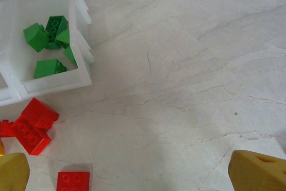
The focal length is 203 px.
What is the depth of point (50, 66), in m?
0.332
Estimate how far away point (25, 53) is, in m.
0.341
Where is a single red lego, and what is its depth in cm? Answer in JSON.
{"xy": [72, 184], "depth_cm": 26.3}
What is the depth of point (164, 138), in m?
0.276
